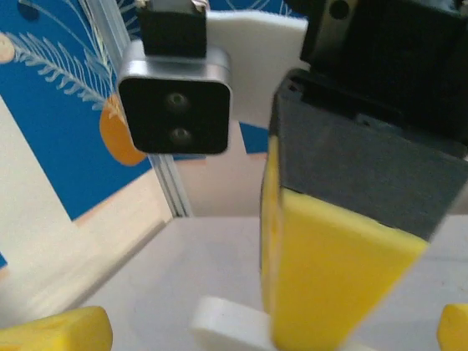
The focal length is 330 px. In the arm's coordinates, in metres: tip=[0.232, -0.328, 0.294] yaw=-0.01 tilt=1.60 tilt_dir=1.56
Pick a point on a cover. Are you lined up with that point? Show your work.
Cover: at (226, 334)
Spot straight below the gripper: (273, 322)
Offset right in the image ≈ -0.011 m
Offset up in the image ≈ -0.009 m
Image right, in the arm's axes = (cos(yaw), sin(yaw)) = (cos(-0.01), sin(-0.01)) = (1.000, -0.010)
Image up, in the arm's axes = (-sin(yaw), cos(yaw)) = (0.010, 1.000)
Move = offset right · image right + offset up · image up = -0.011 · (1.000, -0.010) + (-0.009) · (0.010, 1.000) = (-0.011, -0.009) m
New position = tip + move = (0.232, -0.328) + (-0.011, -0.009) = (0.221, -0.337) m
Distance to move = √((-0.011)² + (-0.009)²) = 0.014 m
Lined up (within 0.02 m)? 0.014 < 0.02, so yes
